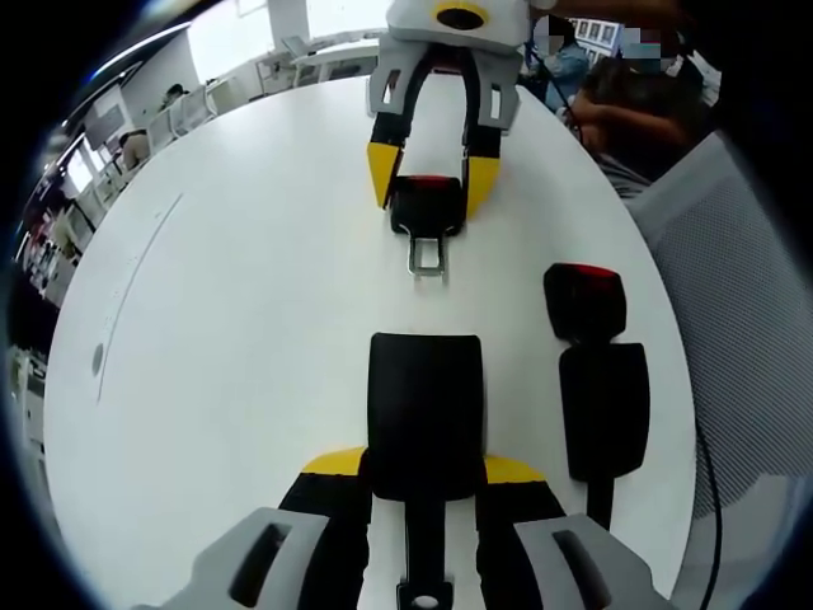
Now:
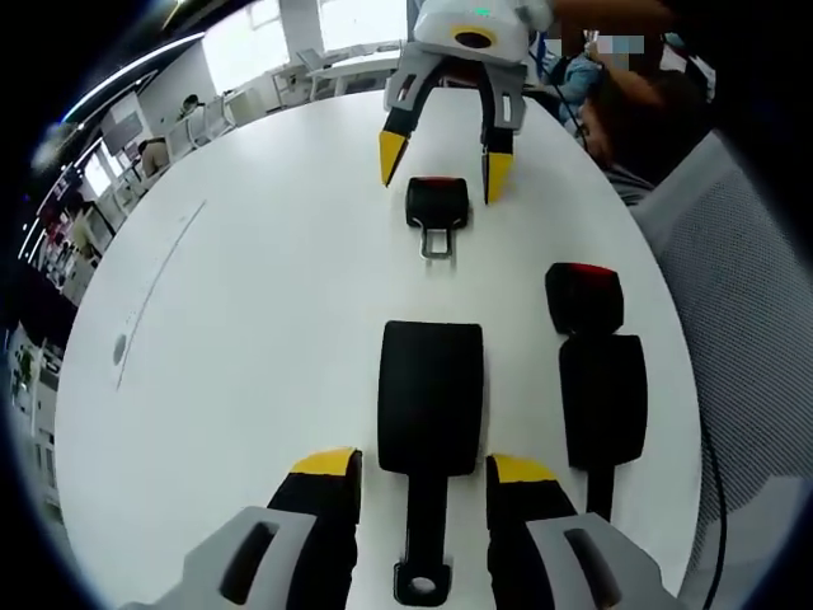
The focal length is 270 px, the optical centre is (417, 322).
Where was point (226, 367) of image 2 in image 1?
[205, 379]
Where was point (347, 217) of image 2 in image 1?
[330, 212]
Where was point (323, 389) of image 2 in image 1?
[307, 403]
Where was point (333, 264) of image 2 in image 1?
[315, 264]
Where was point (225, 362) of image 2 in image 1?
[203, 373]
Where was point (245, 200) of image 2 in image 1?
[224, 194]
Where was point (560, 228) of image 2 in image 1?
[557, 225]
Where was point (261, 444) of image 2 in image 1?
[245, 461]
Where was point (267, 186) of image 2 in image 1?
[246, 179]
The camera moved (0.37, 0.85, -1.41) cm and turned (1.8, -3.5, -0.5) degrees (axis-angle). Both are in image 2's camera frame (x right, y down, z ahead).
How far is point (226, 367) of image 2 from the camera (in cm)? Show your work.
Match in image 1: (205, 379)
Lens distortion: too large to triangulate
Depth by eye ≈ 16.0 cm
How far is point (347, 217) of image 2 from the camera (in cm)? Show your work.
Match in image 1: (330, 212)
Lens distortion: too large to triangulate
Depth by eye ≈ 21.8 cm
